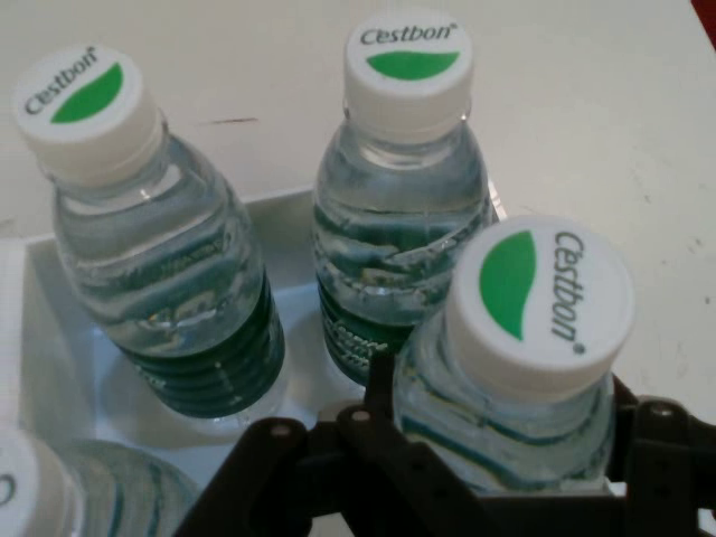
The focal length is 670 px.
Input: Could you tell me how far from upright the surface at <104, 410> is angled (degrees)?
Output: 87°.
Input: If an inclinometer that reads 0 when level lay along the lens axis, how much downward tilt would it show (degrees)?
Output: 59°.
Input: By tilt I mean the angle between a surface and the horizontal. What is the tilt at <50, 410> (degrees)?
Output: 89°.
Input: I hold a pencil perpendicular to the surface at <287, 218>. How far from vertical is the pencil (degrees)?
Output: 88°.
